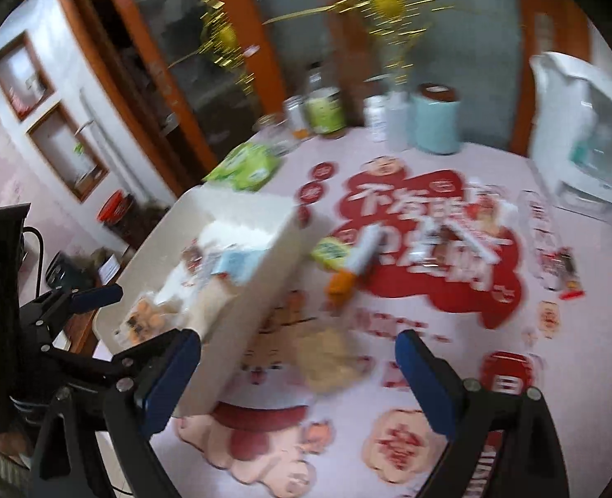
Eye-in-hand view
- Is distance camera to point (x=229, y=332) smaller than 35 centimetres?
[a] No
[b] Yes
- b
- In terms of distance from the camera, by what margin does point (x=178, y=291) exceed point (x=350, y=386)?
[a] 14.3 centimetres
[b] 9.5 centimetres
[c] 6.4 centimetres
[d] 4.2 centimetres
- a
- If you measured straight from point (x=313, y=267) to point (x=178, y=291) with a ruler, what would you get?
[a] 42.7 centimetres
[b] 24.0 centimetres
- b
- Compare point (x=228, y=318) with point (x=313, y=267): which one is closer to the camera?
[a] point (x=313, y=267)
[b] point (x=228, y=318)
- b
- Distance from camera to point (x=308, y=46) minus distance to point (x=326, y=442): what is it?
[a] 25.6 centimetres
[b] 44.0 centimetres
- a
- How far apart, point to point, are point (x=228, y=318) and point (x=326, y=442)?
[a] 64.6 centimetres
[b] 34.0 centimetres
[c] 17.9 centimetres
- c
